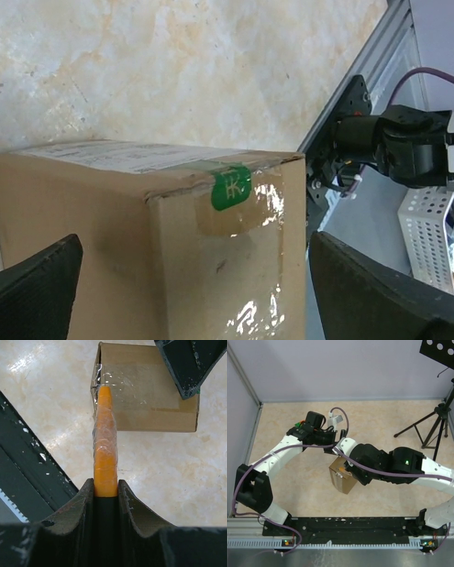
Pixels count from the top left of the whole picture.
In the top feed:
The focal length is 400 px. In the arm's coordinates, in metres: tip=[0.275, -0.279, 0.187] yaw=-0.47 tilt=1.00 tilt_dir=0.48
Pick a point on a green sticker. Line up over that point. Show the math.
Green sticker: pixel (230, 187)
Spot straight below the gripper: (197, 242)
Offset right in the image ≈ 0.010 m
Offset up in the image ≈ 0.021 m
Image right, in the arm's axes = (cos(yaw), sin(yaw)) = (cos(-0.47), sin(-0.47)) = (0.892, -0.453)
Image up, in the arm's axes = (-sin(yaw), cos(yaw)) = (0.453, 0.892)
Move = offset right × image right + offset up × image up = 0.010 × (0.892, -0.453) + 0.021 × (0.453, 0.892) = (0.018, 0.014) m
Goal = tip + move = (0.275, -0.279) + (0.018, 0.014) = (0.293, -0.265) m
Distance to move = √(0.018² + 0.014²) = 0.023 m
Lined up already (within 0.02 m)? 0.023 ≥ 0.02, so no
